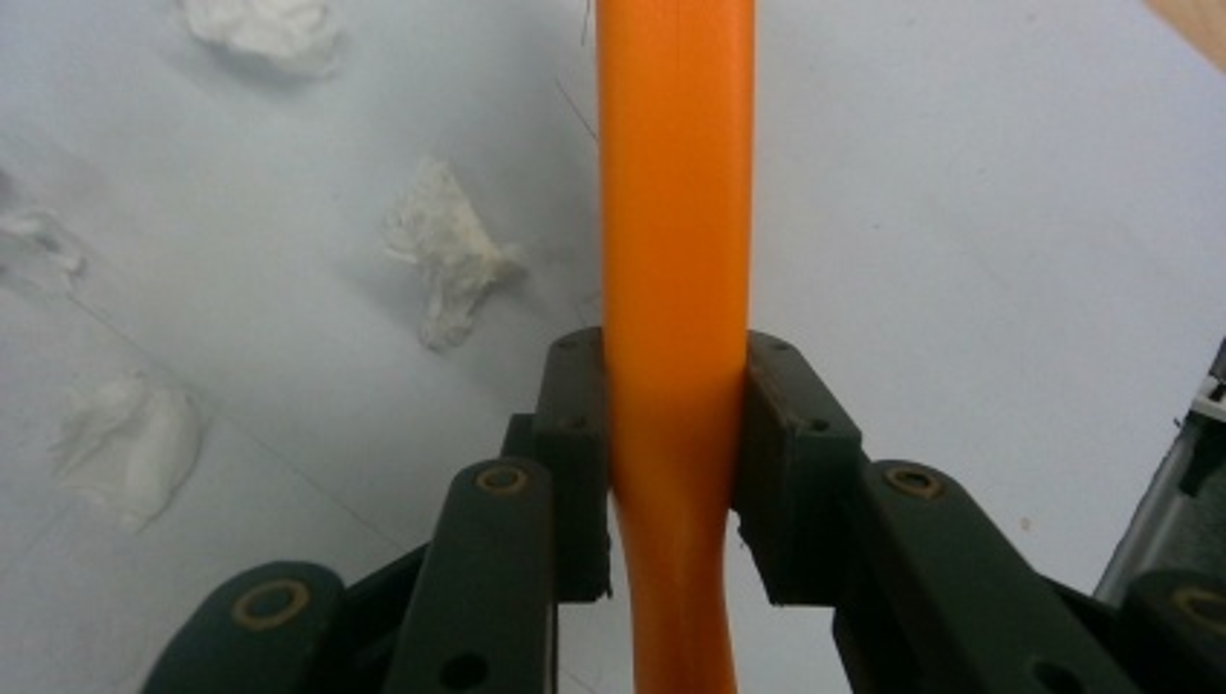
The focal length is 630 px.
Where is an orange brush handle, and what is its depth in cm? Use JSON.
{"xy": [675, 41], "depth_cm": 8.0}
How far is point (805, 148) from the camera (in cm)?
19.2
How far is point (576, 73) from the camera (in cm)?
18.1
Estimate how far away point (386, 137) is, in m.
0.168
